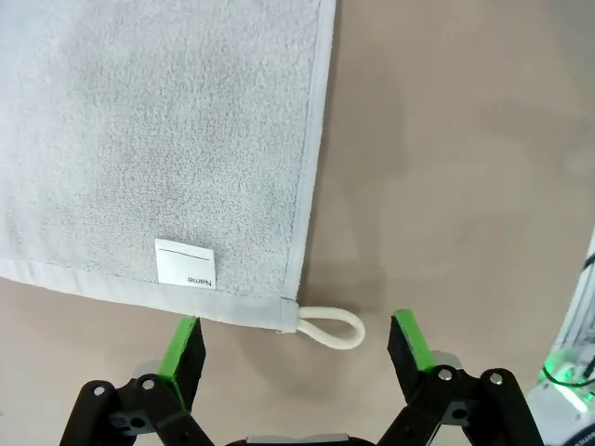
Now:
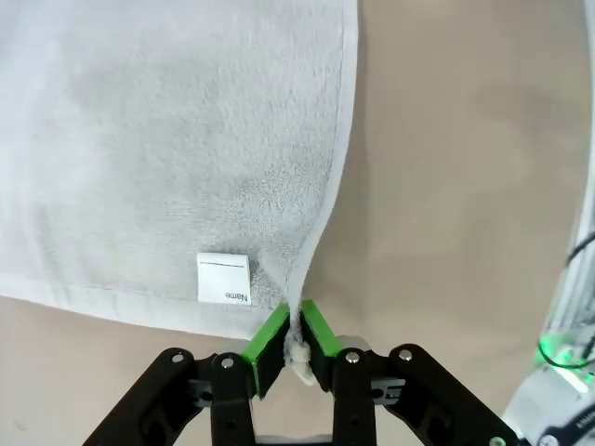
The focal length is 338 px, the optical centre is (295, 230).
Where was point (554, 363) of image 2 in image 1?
[555, 380]
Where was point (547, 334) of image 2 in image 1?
[549, 349]
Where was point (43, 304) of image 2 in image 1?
[7, 281]
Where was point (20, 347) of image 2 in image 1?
out of view
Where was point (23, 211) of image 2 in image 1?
out of view
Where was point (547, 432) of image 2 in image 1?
out of view
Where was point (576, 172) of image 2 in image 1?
out of view
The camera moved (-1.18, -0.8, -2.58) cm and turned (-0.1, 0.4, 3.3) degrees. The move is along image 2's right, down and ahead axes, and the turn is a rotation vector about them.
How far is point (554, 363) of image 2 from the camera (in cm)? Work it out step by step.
In image 1: (555, 380)
Lens distortion: too large to triangulate
Depth ≈ 35.6 cm
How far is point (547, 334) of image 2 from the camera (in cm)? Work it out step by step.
In image 1: (549, 349)
Lens distortion: too large to triangulate
Depth ≈ 36.8 cm
